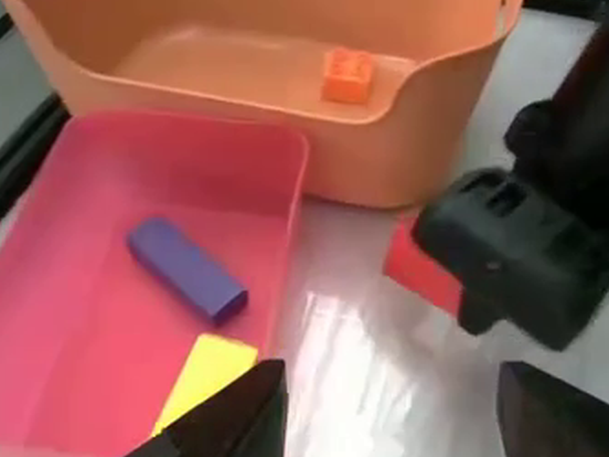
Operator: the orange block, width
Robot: 1.3 inches
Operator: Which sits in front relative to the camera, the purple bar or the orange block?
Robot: the purple bar
